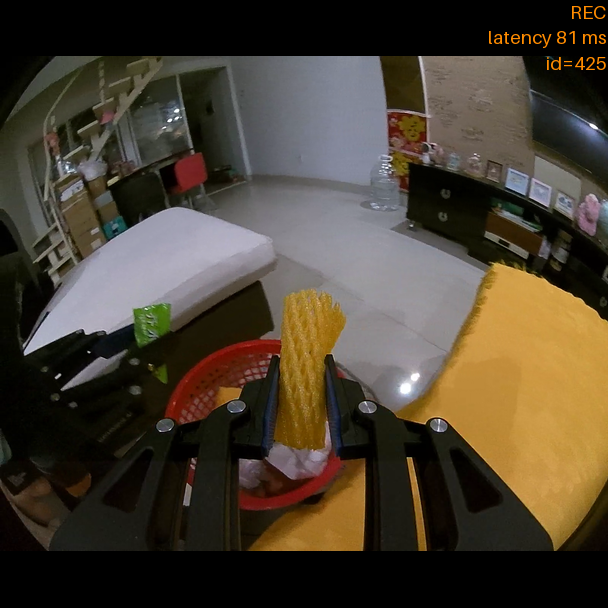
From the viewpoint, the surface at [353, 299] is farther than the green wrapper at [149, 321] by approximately 78.4 cm.
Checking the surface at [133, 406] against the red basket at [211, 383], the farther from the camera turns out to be the red basket at [211, 383].
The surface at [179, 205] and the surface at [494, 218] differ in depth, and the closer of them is the surface at [494, 218].
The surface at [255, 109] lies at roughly 228.0 cm from the camera.
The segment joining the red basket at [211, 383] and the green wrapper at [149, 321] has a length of 16.7 cm.
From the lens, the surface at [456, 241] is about 118.6 cm away.
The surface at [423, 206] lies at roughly 115.7 cm from the camera.
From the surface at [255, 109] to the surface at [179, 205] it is 168.3 cm.
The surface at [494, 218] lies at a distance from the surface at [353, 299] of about 93.3 cm.
